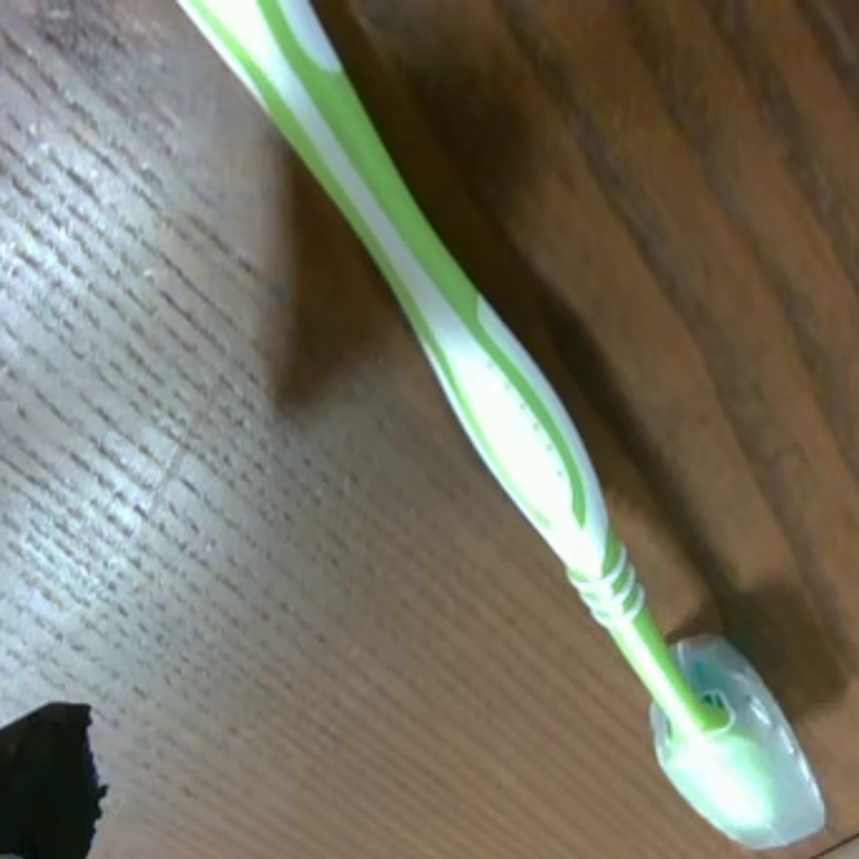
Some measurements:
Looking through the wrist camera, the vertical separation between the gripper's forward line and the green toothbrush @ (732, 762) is three centimetres down.
